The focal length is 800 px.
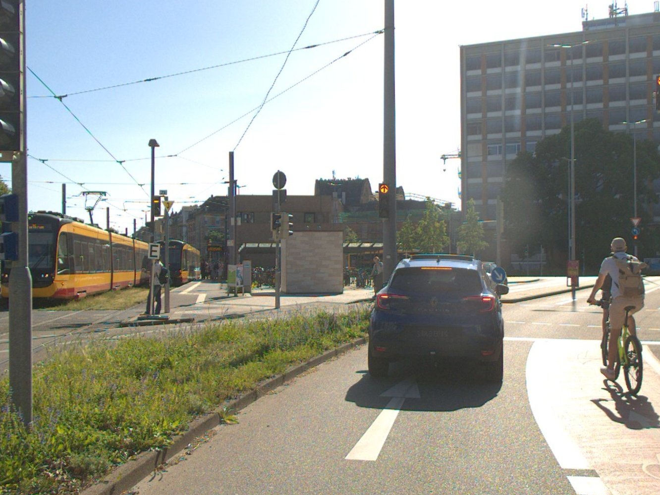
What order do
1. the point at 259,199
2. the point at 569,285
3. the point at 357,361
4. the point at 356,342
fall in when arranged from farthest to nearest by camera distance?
the point at 259,199, the point at 569,285, the point at 356,342, the point at 357,361

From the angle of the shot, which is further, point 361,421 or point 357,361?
point 357,361

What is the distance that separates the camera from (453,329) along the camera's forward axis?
10052 mm

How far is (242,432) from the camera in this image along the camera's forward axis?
7213 millimetres

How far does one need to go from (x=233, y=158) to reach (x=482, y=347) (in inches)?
1358

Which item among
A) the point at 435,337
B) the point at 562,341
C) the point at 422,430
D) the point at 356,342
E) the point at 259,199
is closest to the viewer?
the point at 422,430

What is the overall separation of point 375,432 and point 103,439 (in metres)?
2.49

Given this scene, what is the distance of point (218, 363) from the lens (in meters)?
9.99

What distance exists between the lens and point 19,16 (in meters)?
5.67

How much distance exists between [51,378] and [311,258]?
30.2 meters

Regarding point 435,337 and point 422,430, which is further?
point 435,337

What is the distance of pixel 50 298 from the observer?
1205 inches

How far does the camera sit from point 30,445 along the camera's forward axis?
5404mm

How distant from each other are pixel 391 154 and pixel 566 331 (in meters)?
5.80

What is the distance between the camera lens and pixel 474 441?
6.90 m

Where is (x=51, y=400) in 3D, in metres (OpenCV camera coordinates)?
(-2.41, 1.26, 7.03)

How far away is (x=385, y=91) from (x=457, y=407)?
12.4m

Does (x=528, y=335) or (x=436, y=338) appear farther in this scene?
(x=528, y=335)

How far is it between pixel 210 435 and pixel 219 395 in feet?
3.86

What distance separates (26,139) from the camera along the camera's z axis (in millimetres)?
5812

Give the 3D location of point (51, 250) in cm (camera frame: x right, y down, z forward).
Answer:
(-1112, 12, 3256)

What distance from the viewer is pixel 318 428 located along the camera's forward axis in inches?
292

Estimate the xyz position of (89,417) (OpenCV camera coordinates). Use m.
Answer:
(-1.90, 1.28, 6.40)
